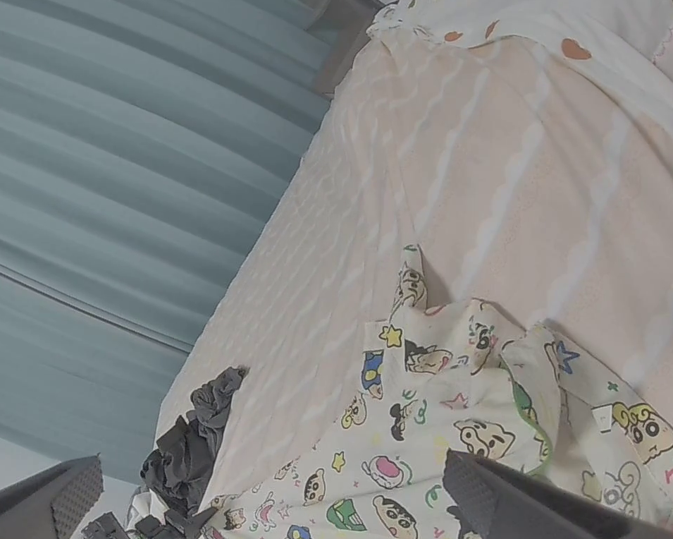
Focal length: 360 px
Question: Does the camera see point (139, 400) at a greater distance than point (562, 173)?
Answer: Yep

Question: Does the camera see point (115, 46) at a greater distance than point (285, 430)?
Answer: Yep

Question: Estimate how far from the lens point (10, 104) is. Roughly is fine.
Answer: 104 cm

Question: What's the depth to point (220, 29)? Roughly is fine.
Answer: 122 cm

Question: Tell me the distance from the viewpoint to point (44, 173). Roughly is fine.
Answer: 121 cm

